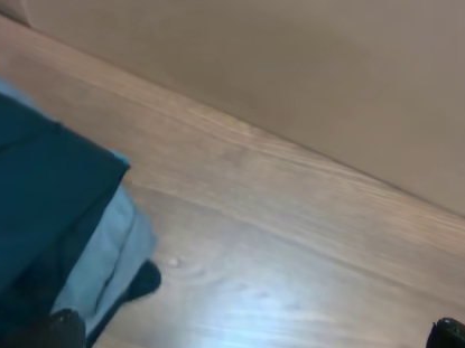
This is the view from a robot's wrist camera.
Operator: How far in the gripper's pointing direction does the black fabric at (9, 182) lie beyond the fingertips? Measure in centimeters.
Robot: About 24.5 cm
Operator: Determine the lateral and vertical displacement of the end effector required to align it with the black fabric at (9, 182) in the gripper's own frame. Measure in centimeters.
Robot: Left: 23.7 cm, then down: 6.2 cm
